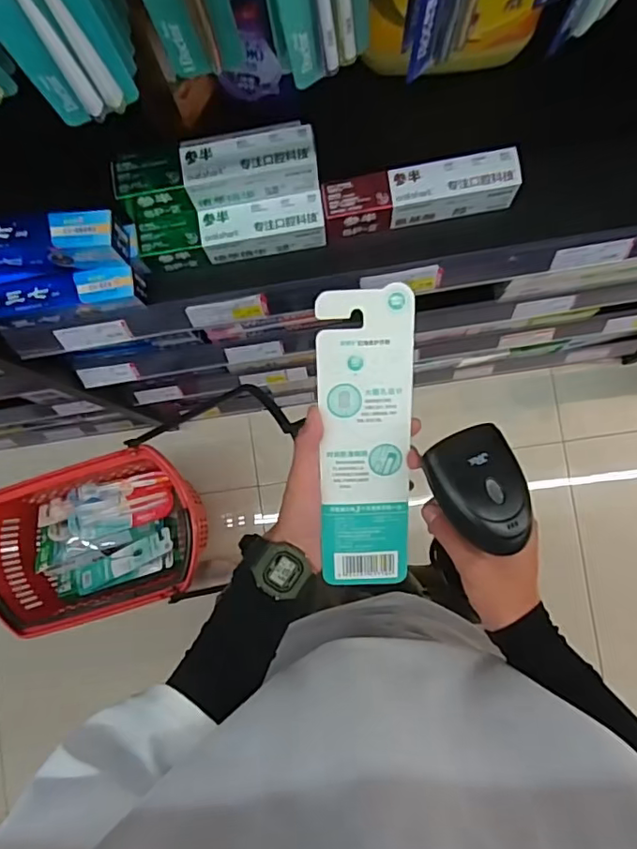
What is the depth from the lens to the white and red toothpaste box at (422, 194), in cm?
65.8
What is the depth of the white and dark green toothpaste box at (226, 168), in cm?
62.6
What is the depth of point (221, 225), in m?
0.649
